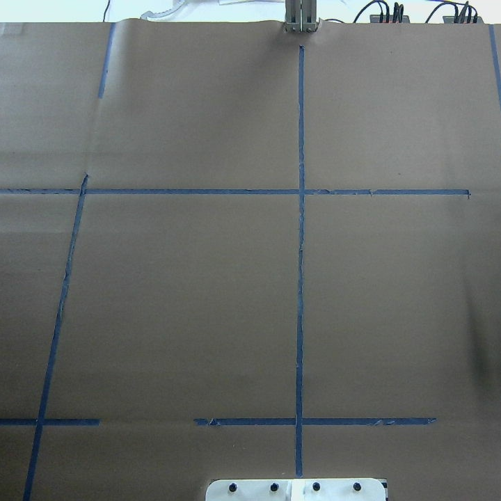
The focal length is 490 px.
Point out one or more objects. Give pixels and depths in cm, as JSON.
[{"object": "aluminium frame post", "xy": [300, 16], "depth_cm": 99.3}]
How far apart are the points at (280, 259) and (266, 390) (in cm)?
22.3
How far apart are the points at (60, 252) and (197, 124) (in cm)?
34.6
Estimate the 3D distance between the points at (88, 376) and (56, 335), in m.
0.09
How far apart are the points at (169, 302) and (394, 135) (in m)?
0.52
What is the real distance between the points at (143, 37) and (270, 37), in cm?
26.5
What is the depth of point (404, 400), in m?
0.77
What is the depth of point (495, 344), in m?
0.80
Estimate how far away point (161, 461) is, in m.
0.73
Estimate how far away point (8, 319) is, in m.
0.81
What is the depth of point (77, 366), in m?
0.79
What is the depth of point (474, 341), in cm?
80.1
